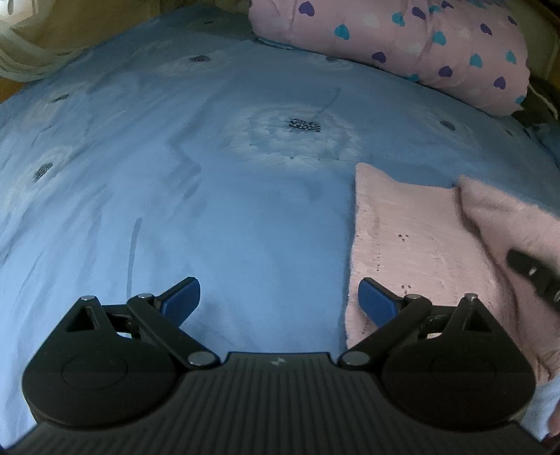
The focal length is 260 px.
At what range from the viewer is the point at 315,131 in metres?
0.34

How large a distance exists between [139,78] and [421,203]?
0.56 metres

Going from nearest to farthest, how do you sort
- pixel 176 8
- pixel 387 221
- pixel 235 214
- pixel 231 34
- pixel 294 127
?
pixel 387 221, pixel 235 214, pixel 294 127, pixel 231 34, pixel 176 8

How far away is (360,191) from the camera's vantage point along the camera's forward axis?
224 millimetres

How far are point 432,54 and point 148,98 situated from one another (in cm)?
67.1

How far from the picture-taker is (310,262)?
0.686 ft

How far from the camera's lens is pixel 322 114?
376 millimetres

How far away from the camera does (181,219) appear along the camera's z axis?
225 mm

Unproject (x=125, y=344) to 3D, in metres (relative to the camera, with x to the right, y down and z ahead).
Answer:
(-0.044, 0.035, 0.057)

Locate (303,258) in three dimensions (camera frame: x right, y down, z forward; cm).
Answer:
(1.9, 3.2, 21.1)

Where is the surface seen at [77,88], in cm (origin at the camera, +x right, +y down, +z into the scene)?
(-47.4, -30.6, 40.9)

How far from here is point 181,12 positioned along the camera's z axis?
2.825 ft

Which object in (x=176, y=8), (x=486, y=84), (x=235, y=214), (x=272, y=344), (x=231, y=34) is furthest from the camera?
(x=176, y=8)

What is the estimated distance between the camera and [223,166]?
0.28 metres

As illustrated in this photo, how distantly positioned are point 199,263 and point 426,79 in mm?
731

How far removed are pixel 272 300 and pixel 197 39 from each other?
32.94 inches

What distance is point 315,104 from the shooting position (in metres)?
0.40

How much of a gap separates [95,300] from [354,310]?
152 millimetres

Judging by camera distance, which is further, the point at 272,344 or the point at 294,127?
the point at 294,127

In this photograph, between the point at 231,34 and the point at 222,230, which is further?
the point at 231,34

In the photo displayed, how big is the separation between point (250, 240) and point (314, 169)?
0.12m

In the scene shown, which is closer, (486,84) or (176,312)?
(176,312)

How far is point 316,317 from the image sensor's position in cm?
17.9
